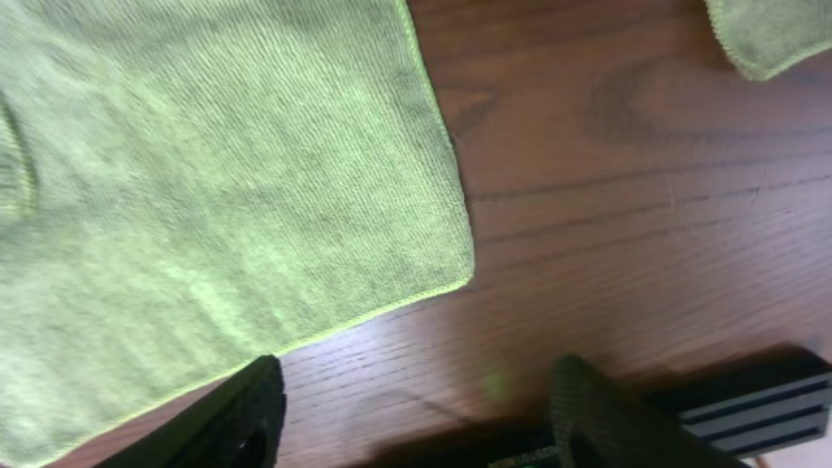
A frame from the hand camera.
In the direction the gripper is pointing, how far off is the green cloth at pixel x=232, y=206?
5 inches
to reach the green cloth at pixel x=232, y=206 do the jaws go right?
no
